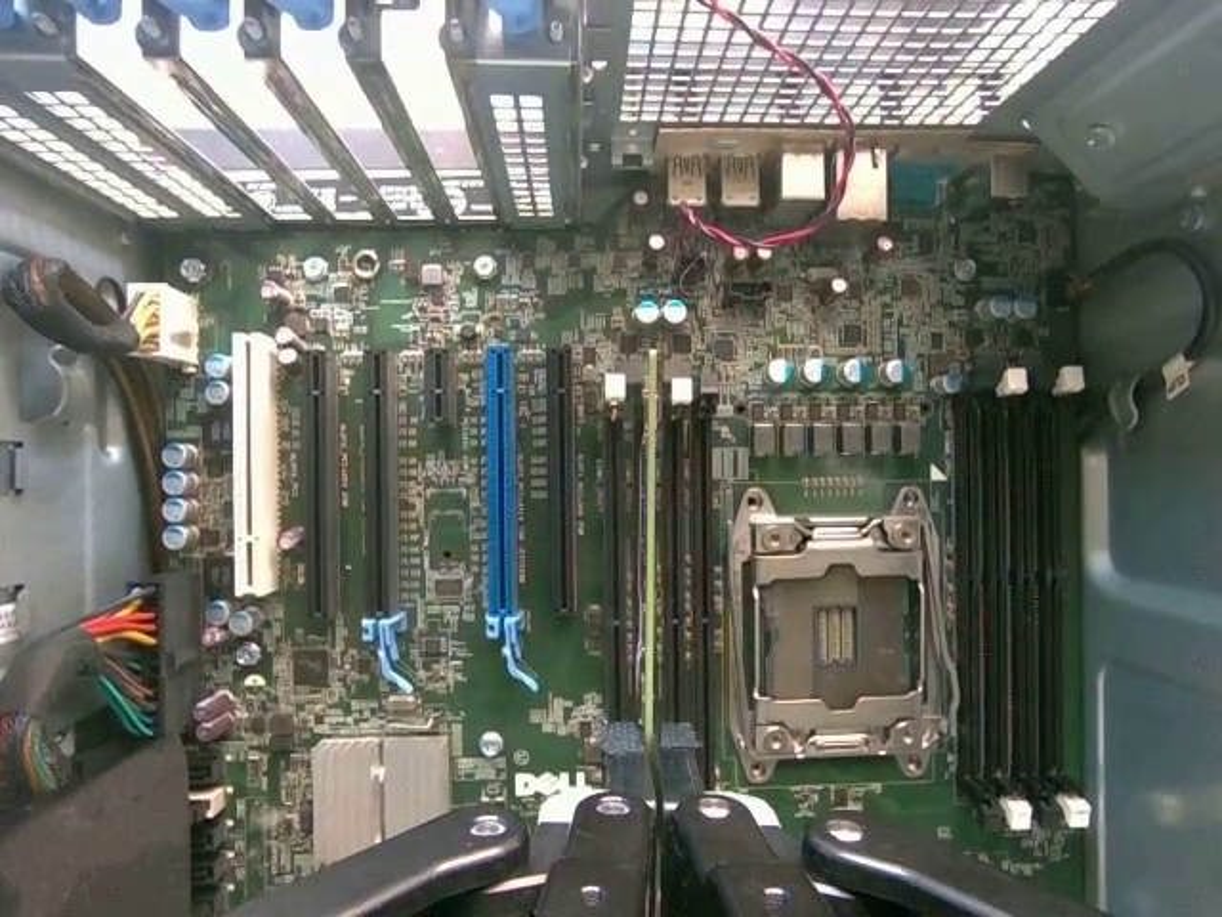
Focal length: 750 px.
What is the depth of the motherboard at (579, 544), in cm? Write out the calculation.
Physical size ≈ 31.7 cm
Endpoints: (174, 552), (1074, 536)
Size in the image = √((1074 - 174)² + (552 - 536)²) = 900 px
Distance = focal length × physical size / size in the image = 750 × 31.7 / 900 = 26.4 cm
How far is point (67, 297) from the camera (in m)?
0.20
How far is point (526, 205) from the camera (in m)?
0.24
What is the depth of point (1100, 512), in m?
0.27
